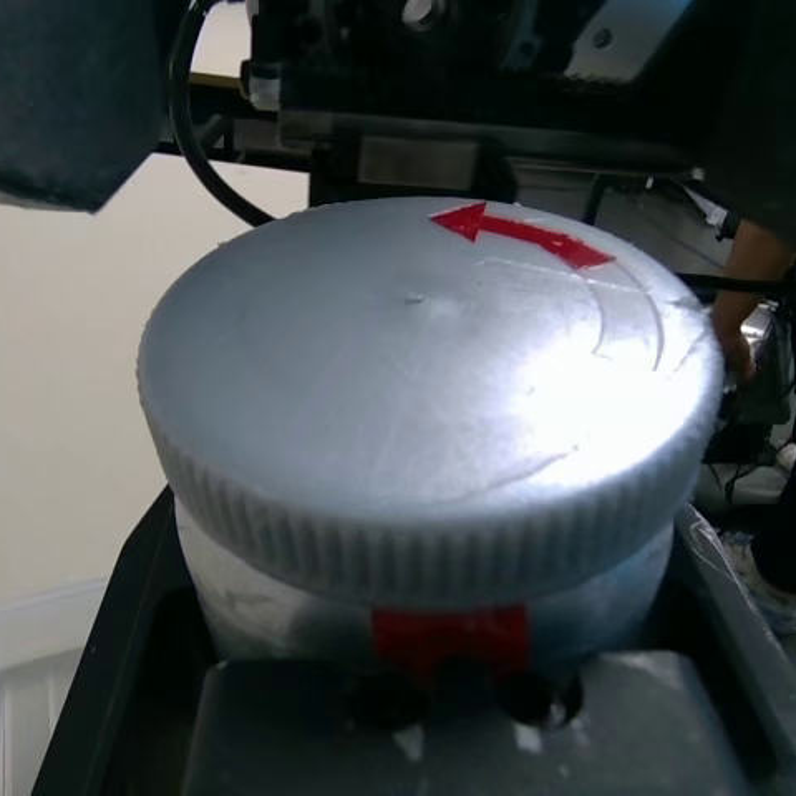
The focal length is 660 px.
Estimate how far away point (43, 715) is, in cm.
20.8
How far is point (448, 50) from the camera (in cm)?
11.3
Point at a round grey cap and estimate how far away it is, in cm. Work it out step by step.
Position in the image: (415, 402)
Edges: (141, 402), (715, 402)
Span in the image = 715 - 141 = 574 px
Real span ~ 5.8 cm
Depth = focal length * real span / span in the image = 660 * 5.8 / 574 = 6.7 cm
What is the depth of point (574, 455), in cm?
5.8
